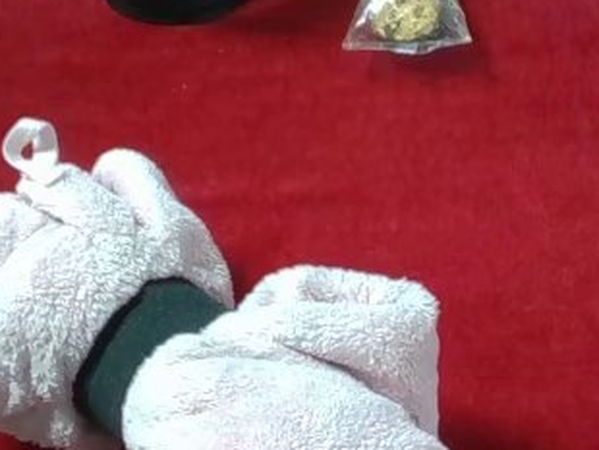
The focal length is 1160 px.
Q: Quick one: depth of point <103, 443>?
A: About 39.7 centimetres
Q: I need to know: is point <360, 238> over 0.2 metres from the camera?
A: Yes
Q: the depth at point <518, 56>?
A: About 53.4 centimetres
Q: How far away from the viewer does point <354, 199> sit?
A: About 48.4 centimetres
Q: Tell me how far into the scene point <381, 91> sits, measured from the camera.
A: About 52.4 centimetres
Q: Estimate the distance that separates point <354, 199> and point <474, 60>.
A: About 10.1 centimetres
